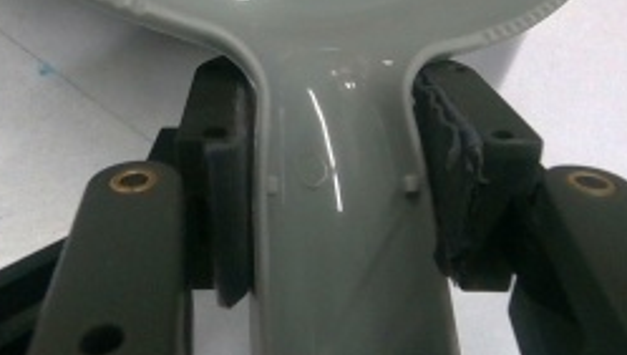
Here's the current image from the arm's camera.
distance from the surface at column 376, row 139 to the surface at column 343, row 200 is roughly 1.3 cm
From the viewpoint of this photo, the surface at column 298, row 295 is 8.7 cm away.
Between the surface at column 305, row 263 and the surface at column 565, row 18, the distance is 12.5 cm.
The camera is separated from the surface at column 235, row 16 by 12.0 cm.
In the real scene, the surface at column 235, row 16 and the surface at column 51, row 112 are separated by 4.5 cm, point to point.
